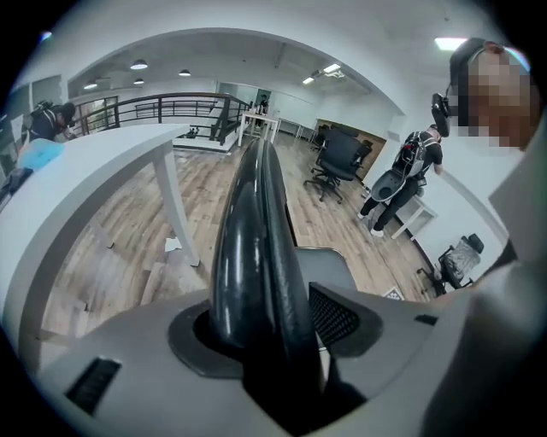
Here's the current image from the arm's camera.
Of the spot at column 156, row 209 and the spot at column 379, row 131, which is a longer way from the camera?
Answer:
The spot at column 379, row 131 is farther.
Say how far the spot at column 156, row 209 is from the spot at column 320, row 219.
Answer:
They're about 171 cm apart.
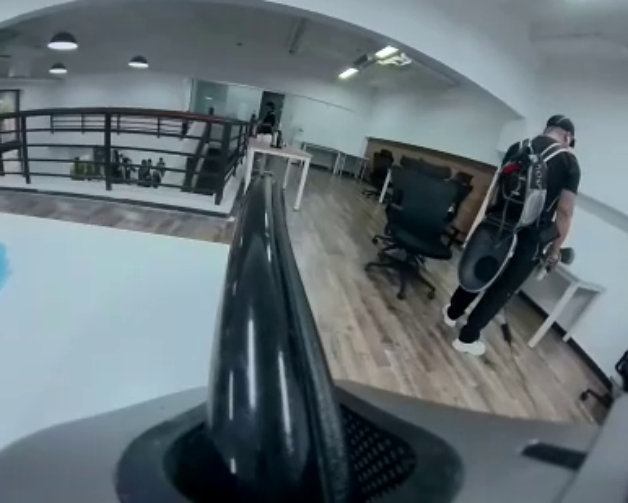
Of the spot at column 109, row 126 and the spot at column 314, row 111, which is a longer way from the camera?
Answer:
The spot at column 314, row 111 is farther.
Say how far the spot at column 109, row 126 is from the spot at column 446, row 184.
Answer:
They're about 354 cm apart.
